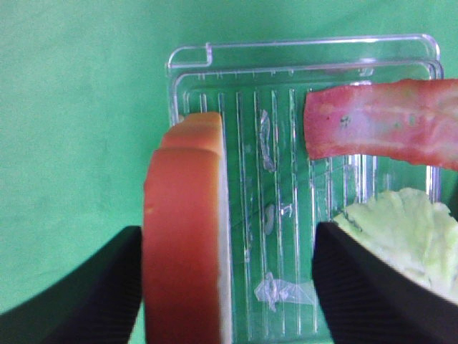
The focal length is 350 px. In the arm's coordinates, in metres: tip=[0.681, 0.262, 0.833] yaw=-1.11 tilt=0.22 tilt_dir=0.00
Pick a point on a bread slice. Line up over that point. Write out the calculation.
Bread slice: at (182, 236)
Spot straight below the gripper: (208, 180)
Error right in the image ≈ -0.014 m
Error up in the image ≈ 0.016 m, ignoring height (the point only appears below the landing spot because of the viewpoint)
Image right, in the arm's axes = (cos(yaw), sin(yaw)) = (cos(-1.11), sin(-1.11)) = (0.445, -0.896)
Image up, in the arm's axes = (-sin(yaw), cos(yaw)) = (0.896, 0.445)
Move = error right × image right + error up × image up = -0.014 × (0.445, -0.896) + 0.016 × (0.896, 0.445) = (0.008, 0.020) m
New position = tip + move = (0.681, 0.262) + (0.008, 0.020) = (0.689, 0.282) m
Distance to move = √(0.008² + 0.020²) = 0.022 m
Already lined up (within 0.02 m)? 0.022 ≥ 0.02, so no
